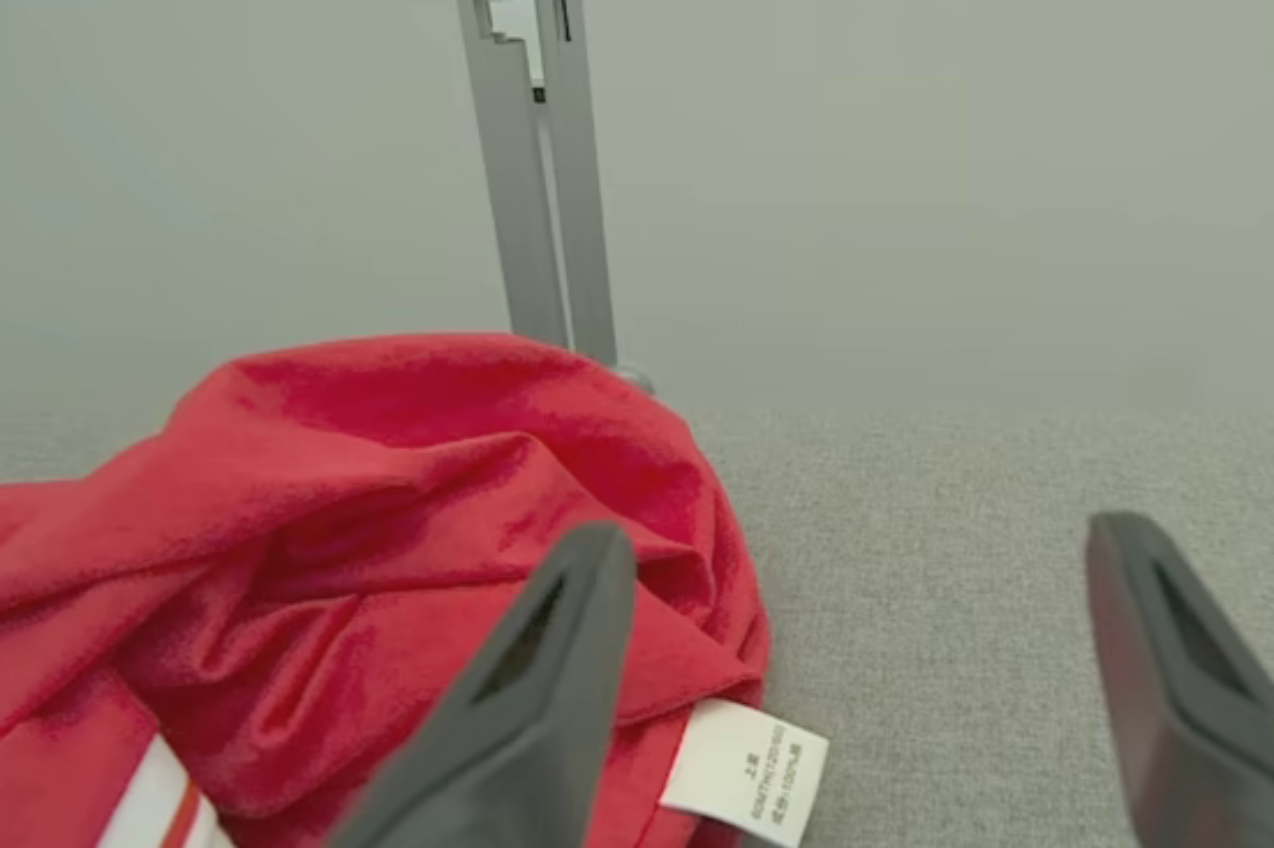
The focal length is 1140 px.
What depth does the camera see the small white tag at in centimeters?
24 cm
Estimate the small white tag's real width, not how big it looks in the image. Use centimeters.
3 cm
Guess how far the garment is from the lens. Use centimeters.
22 cm
